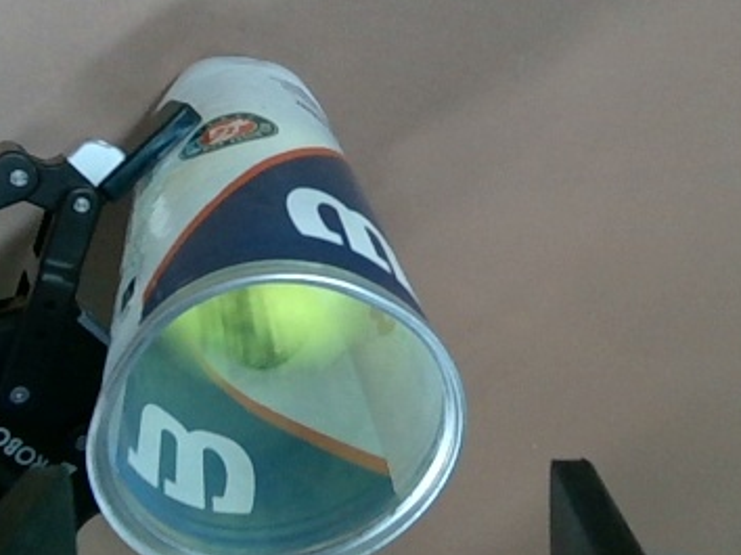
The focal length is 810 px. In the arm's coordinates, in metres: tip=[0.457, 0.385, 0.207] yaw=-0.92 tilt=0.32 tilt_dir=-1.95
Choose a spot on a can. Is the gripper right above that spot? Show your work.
Can: pixel (275, 430)
Going straight down, the gripper lands at: (290, 342)
Gap right in the image ≈ -0.006 m
Gap up in the image ≈ -0.017 m
Image right, in the arm's axes = (cos(yaw), sin(yaw)) = (cos(-0.92), sin(-0.92)) = (0.606, -0.796)
Image up, in the arm's axes = (-sin(yaw), cos(yaw)) = (0.796, 0.606)
Move = gap right * image right + gap up * image up = -0.006 * (0.606, -0.796) + (-0.017) * (0.796, 0.606) = (-0.017, -0.006) m
Goal = tip + move = (0.457, 0.385) + (-0.017, -0.006) = (0.440, 0.379) m
Distance to move = sqrt((-0.017)^2 + (-0.006)^2) = 0.018 m
Lined up (within 0.02 m)? 0.018 < 0.02, so yes
